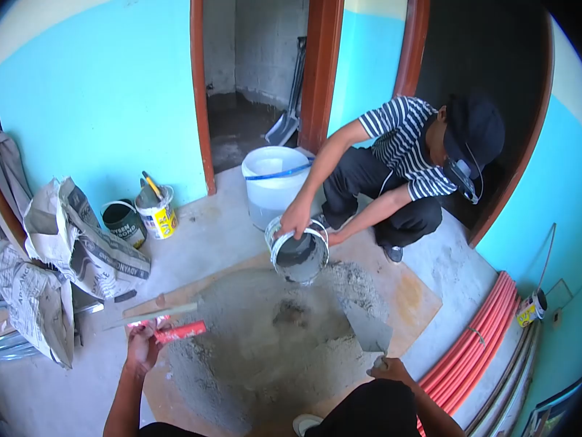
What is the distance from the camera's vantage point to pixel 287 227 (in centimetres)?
59.9

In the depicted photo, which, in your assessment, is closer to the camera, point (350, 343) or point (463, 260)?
point (350, 343)

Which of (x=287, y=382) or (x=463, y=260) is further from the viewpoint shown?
(x=463, y=260)

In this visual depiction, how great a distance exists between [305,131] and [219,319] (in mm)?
1357

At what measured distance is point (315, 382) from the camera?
1.747 ft

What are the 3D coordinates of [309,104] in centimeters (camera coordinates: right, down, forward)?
(13.5, -78.9, 141.0)

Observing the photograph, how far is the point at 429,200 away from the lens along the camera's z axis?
25.24 inches

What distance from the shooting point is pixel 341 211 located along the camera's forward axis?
96.7 cm

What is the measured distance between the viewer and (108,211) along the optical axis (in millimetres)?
736

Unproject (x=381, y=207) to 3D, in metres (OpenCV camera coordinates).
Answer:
(0.326, -0.040, 0.760)

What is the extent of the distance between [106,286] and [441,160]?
45.45 inches

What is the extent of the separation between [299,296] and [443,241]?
0.92 m

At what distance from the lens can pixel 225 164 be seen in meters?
1.48

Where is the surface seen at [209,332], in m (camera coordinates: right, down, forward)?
(-0.258, 0.368, 0.620)

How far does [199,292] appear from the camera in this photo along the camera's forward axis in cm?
75.5

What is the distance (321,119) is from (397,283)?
1112 millimetres

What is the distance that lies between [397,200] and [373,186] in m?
0.14

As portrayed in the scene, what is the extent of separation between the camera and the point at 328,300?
2.565ft

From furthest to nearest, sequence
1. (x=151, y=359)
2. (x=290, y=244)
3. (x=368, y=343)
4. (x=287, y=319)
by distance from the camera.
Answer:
(x=290, y=244), (x=287, y=319), (x=368, y=343), (x=151, y=359)

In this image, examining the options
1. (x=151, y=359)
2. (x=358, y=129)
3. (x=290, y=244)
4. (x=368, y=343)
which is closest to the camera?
(x=151, y=359)

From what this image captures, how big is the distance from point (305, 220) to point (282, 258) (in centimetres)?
24.1

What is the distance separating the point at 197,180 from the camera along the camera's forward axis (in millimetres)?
1084

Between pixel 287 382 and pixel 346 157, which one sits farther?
pixel 346 157
